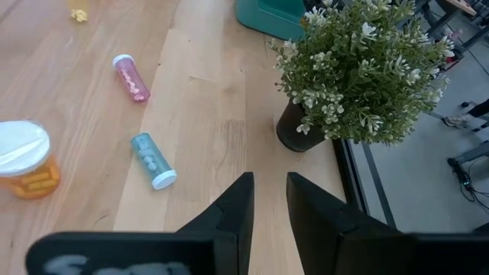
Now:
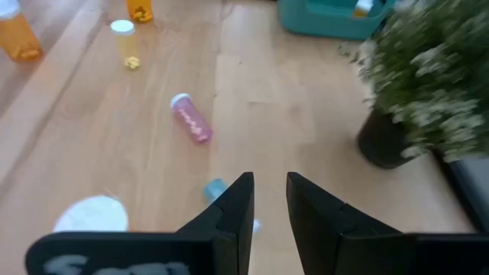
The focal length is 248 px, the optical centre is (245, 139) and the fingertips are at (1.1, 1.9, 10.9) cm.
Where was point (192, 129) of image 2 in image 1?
[130, 89]
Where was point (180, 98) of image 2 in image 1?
[123, 59]
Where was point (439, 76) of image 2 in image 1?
[327, 73]
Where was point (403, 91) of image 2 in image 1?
[303, 81]
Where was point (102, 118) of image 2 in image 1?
[37, 62]
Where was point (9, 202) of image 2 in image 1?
out of view
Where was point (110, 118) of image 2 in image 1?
[46, 63]
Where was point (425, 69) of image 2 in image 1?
[317, 66]
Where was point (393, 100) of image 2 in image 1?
[294, 88]
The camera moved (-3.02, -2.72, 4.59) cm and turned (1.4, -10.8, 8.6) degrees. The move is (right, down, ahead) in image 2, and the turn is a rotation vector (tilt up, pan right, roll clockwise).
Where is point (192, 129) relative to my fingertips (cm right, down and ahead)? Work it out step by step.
Same point in image 1: (130, 89)
Lens distortion: small, but the point shifts too little to triangulate reliably
Depth ≈ 29.7 cm
Right of the camera = (x - centre x) * depth / focal length = (192 - 245) * 29.7 / 248 = -6.3 cm
Down from the camera = (y - centre y) * depth / focal length = (129 - 139) * 29.7 / 248 = -1.2 cm
Offset = (right, down, depth) - fingertips = (-6.3, -1.2, 29.7) - (1.1, 1.9, 10.9) = (-7.4, -3.1, 18.8) cm
If I closed now, would that point be between the fingertips? no
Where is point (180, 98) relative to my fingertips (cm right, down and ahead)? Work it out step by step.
Same point in image 1: (123, 59)
Lens distortion: small, but the point shifts too little to triangulate reliably
Depth ≈ 29.7 cm
Right of the camera = (x - centre x) * depth / focal length = (180 - 245) * 29.7 / 248 = -7.8 cm
Down from the camera = (y - centre y) * depth / focal length = (98 - 139) * 29.7 / 248 = -4.9 cm
Offset = (right, down, depth) - fingertips = (-7.8, -4.9, 29.7) - (1.1, 1.9, 10.9) = (-8.9, -6.8, 18.8) cm
If I closed now, would that point be between the fingertips? no
